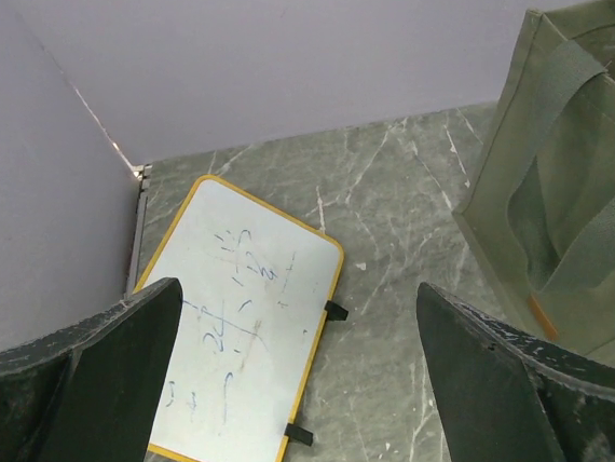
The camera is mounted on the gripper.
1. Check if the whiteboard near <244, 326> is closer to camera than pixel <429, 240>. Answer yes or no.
yes
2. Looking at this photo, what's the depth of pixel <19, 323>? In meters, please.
0.425 meters
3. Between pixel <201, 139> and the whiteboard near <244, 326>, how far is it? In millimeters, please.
377 millimeters
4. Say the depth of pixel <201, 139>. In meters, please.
0.716 meters
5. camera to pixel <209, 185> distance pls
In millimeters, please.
513 millimeters
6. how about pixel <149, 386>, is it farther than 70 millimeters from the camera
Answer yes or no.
yes
